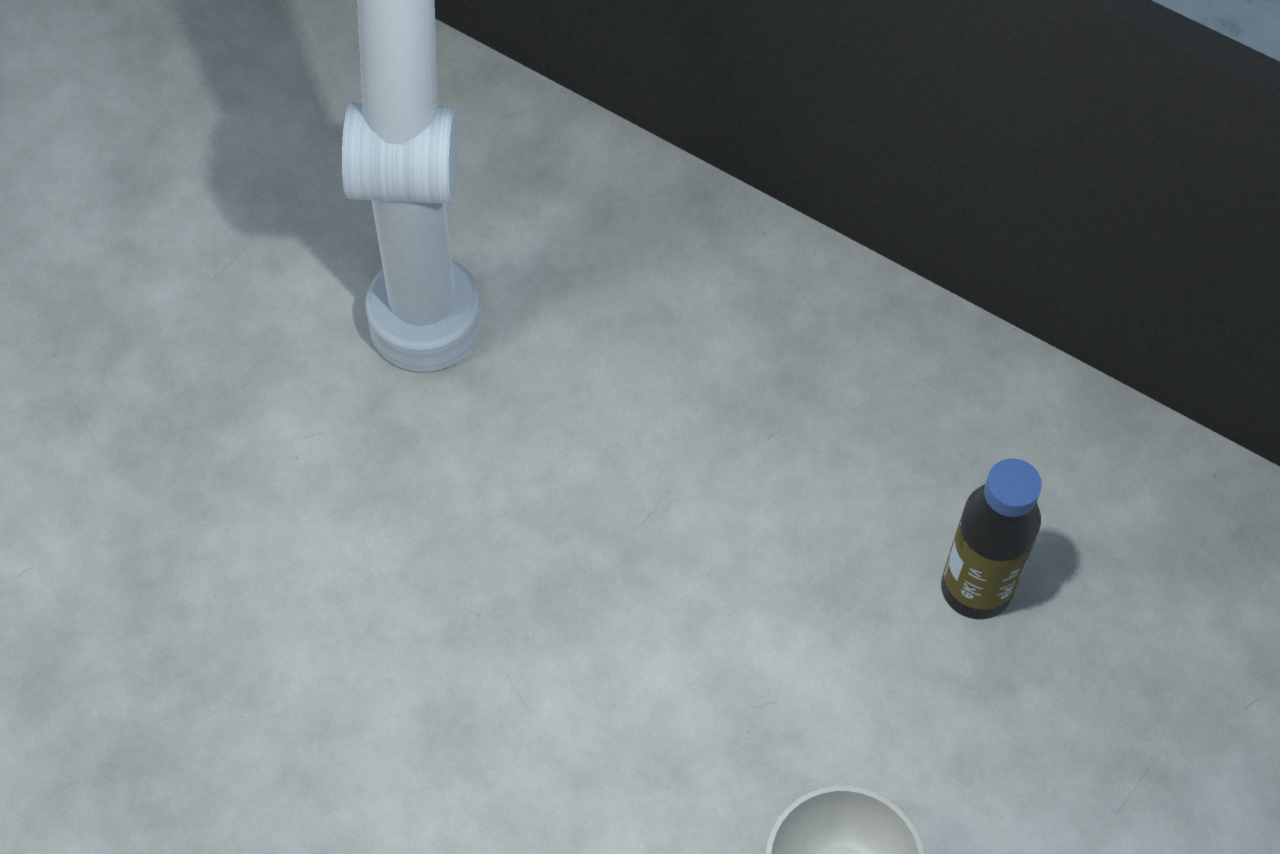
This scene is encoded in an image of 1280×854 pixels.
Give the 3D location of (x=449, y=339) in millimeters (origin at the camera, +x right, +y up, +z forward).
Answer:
(-120, 55, 1347)

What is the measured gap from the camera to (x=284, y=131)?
4.800 ft

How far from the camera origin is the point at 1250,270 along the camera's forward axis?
1218 mm

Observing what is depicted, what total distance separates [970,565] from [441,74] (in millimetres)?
526

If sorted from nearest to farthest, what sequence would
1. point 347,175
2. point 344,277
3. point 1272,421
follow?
point 347,175 → point 1272,421 → point 344,277

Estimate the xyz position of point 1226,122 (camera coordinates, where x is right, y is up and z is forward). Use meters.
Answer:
(0.312, 0.162, 1.136)

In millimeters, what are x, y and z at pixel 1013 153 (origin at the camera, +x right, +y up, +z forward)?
(220, 161, 1259)

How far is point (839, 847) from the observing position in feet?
4.00

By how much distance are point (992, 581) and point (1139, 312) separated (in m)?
0.20

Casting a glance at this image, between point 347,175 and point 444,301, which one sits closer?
point 347,175

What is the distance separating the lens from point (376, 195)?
121.5 centimetres

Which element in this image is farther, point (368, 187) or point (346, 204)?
point (346, 204)

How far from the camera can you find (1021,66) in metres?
1.20

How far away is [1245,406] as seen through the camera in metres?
1.32

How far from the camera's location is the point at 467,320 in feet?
4.44

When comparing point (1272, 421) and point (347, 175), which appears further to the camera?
point (1272, 421)

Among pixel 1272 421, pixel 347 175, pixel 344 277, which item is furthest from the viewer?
pixel 344 277

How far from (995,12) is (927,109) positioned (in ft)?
0.36

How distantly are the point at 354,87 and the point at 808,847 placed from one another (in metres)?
0.62

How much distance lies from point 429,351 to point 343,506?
112 mm

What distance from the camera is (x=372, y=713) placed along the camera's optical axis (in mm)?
1260

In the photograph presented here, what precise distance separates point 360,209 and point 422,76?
0.27 m

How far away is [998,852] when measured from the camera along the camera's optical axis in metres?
1.22
